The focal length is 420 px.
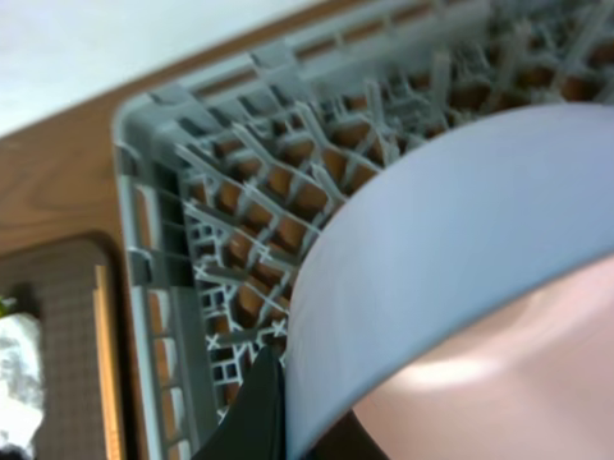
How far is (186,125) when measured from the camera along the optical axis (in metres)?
0.39

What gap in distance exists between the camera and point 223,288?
1.273 ft

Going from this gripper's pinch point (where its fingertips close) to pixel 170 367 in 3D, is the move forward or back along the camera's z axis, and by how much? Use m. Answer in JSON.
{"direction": "forward", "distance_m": 0.228}

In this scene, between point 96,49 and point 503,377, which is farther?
point 96,49

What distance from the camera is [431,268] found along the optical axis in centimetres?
6.4

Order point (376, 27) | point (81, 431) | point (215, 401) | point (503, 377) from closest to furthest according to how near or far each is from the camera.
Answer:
point (503, 377), point (376, 27), point (215, 401), point (81, 431)

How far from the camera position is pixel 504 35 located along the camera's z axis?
1.191 feet

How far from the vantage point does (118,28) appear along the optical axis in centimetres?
40.5

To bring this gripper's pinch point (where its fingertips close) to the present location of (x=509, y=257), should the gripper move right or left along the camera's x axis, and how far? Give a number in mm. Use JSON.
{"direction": "right", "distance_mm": 34}

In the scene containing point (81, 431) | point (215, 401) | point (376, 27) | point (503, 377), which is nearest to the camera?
point (503, 377)

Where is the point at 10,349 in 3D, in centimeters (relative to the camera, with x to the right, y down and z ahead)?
(-31.4, 12.7, 41.8)

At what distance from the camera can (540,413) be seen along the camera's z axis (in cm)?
13.9

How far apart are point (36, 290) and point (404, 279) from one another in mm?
512

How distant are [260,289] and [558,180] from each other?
1.099 feet

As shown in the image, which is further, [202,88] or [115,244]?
[115,244]

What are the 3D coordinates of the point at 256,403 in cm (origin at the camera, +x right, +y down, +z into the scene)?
(-0.8, 2.8, 6.6)

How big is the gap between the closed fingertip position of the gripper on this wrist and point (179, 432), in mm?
262

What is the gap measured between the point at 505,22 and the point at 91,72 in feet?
1.39

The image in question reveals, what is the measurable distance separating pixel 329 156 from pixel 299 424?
1.135 ft

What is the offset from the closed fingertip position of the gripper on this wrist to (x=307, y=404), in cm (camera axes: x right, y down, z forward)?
(0.6, -0.7, -3.0)

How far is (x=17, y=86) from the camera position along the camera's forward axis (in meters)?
0.44

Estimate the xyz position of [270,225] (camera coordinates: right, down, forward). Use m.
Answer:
(-0.035, -0.004, 0.390)

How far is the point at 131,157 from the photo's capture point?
1.157ft

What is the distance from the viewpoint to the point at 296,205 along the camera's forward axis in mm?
394

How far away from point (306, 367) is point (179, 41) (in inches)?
18.03

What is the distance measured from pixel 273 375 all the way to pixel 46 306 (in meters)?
0.47

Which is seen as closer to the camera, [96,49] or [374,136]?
[374,136]
